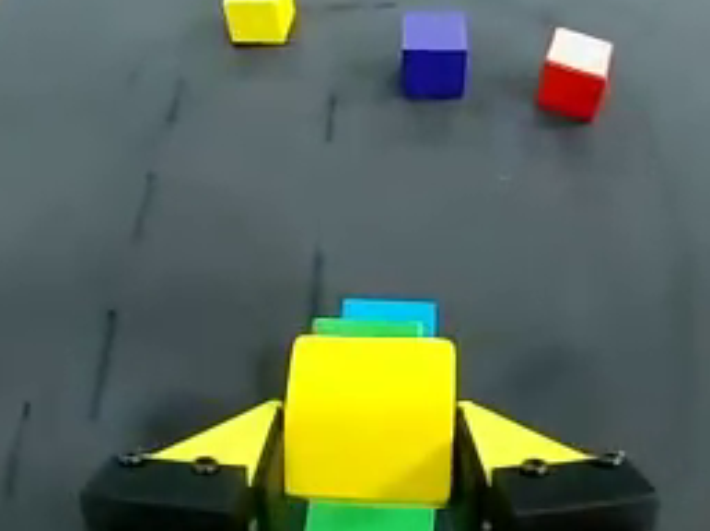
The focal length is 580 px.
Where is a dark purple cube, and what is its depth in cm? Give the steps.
Position in the image: (435, 37)
Opposite edges: (433, 12), (433, 98)
Size in pixels = 98 − 12 = 86 px
True size ≈ 4.2 cm
Distance from the camera = focal length × true size / size in pixels = 580 × 4.2 / 86 = 28.3 cm
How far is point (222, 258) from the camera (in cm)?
23.5
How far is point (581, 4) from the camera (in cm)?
32.7
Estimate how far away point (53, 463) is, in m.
0.182
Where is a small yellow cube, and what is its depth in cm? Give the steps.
Position in the image: (258, 4)
Opposite edges: (225, 6), (294, 6)
Size in pixels = 294 − 225 = 69 px
True size ≈ 3.7 cm
Distance from the camera = focal length × true size / size in pixels = 580 × 3.7 / 69 = 31.1 cm
